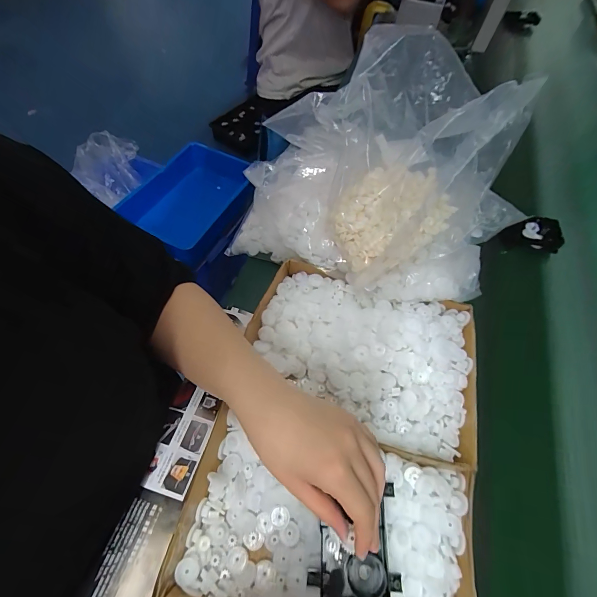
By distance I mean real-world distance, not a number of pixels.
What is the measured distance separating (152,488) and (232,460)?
0.086 metres

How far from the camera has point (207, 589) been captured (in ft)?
0.994

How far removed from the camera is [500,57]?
1.019 meters

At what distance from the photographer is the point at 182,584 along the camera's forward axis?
0.297 meters

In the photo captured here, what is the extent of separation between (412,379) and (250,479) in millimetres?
214

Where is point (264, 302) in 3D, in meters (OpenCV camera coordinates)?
(-0.043, 0.005, 0.427)

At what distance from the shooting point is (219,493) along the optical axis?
341 mm

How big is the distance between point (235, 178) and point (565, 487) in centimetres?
109.9

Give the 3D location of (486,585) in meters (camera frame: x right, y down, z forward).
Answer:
(0.358, 0.546, 0.634)

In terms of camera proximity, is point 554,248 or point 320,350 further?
point 554,248

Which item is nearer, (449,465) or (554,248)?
(449,465)

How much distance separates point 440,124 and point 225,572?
515 mm

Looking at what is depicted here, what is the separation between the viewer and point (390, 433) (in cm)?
38.5

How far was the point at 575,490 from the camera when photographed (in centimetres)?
62.8

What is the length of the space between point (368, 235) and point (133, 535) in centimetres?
40.5

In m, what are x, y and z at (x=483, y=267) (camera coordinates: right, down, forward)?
(0.331, -0.056, 0.593)

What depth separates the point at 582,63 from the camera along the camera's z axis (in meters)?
1.055

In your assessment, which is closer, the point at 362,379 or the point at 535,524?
the point at 362,379

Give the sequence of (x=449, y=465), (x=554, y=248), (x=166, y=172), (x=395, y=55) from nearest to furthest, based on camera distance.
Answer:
(x=449, y=465) < (x=395, y=55) < (x=554, y=248) < (x=166, y=172)

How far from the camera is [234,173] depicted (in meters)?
1.036

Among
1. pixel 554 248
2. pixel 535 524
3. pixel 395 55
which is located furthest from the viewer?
pixel 535 524

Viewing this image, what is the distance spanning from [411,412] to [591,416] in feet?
2.421

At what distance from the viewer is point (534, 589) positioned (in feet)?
1.956
